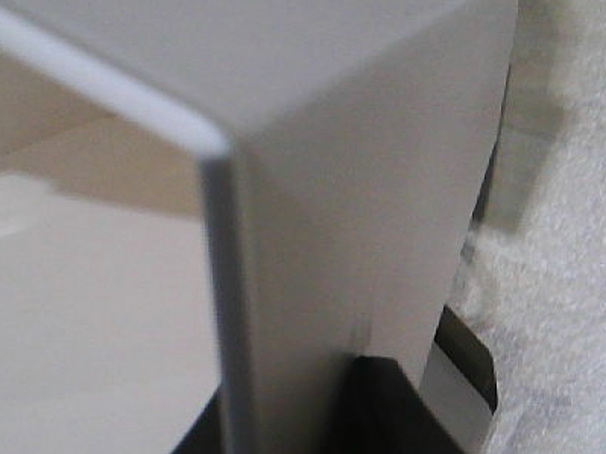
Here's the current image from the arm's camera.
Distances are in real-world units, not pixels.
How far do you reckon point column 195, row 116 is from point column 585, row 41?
About 655 mm.
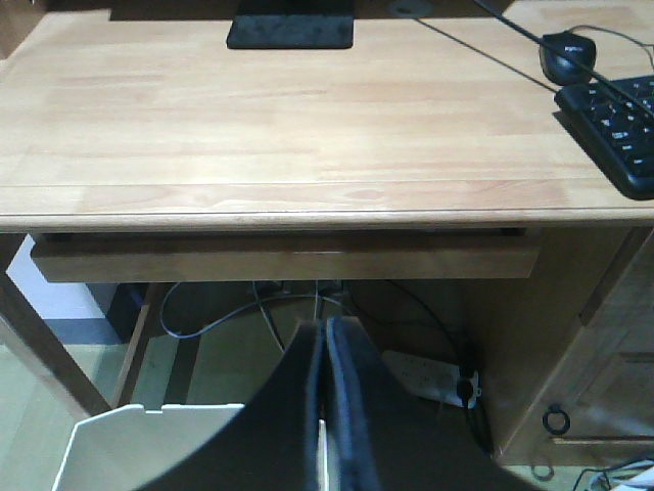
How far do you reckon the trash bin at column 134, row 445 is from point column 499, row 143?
About 589 mm.
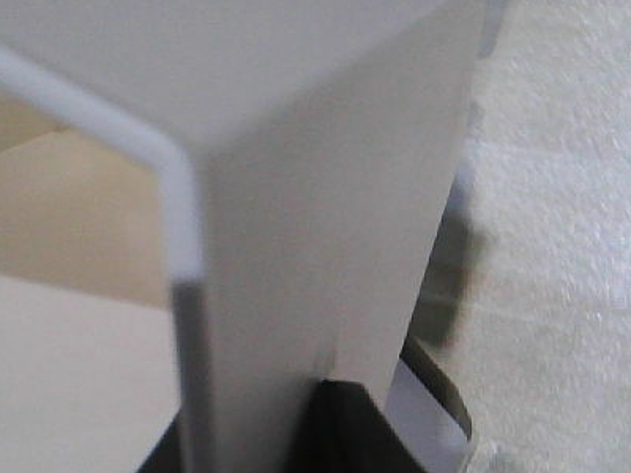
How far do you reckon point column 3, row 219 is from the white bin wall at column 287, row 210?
About 355 mm.
